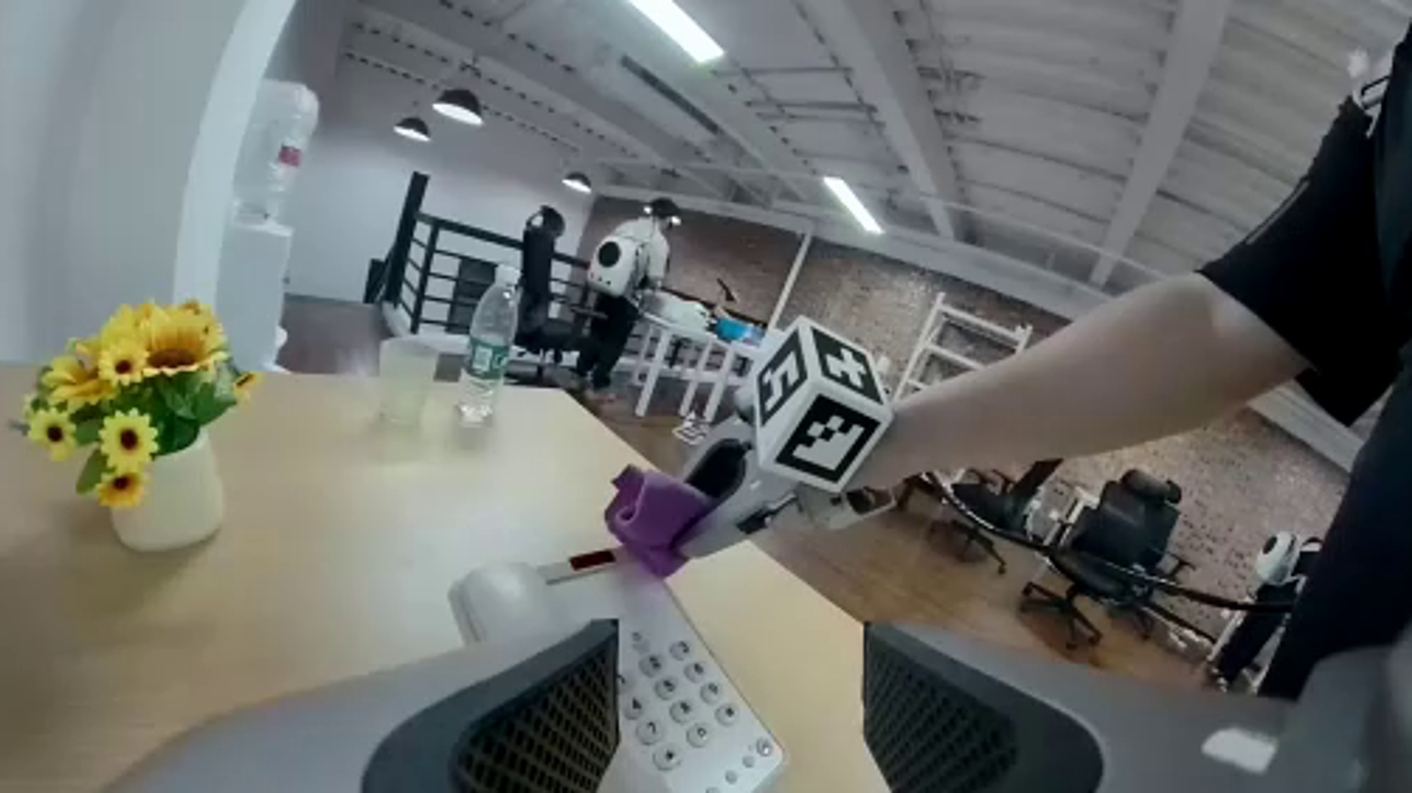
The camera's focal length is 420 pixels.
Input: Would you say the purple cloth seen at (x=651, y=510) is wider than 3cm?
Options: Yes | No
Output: Yes
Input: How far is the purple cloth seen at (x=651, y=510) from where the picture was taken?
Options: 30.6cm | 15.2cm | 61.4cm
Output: 30.6cm
